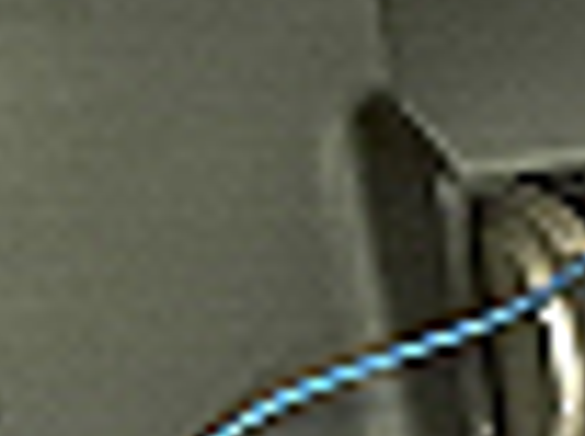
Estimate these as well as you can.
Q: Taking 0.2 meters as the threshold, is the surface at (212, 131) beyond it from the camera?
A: yes
